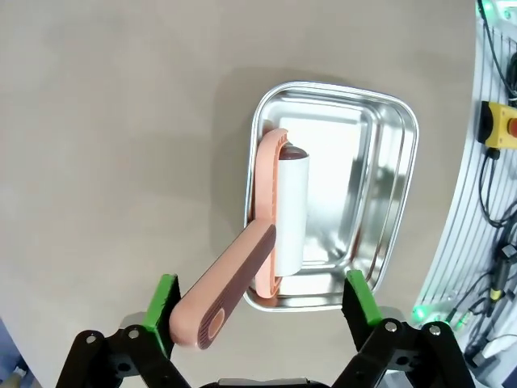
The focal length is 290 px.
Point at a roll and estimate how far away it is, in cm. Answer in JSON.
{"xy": [293, 161], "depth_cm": 20.0}
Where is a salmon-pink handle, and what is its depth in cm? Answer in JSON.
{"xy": [199, 322], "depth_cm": 11.6}
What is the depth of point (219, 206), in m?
0.26
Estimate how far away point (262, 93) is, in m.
0.23
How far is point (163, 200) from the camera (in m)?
0.25
